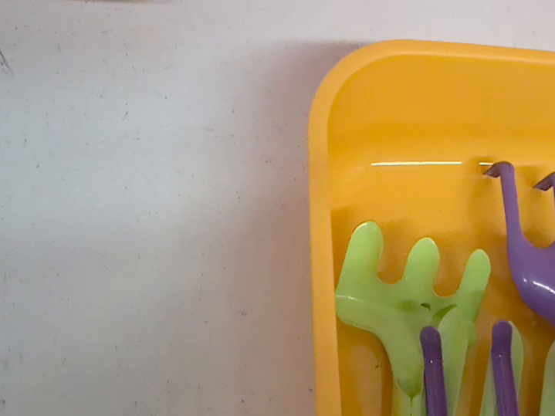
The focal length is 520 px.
Input: How far from the surface at (394, 59) is the surface at (488, 348)?
Output: 13.8 cm.
Input: Find the distance between the surface at (23, 265) and the camera.
Output: 24.8 cm.
Input: I want the one farther from the camera, the surface at (444, 214) or the surface at (217, 358).
Output: The surface at (444, 214).
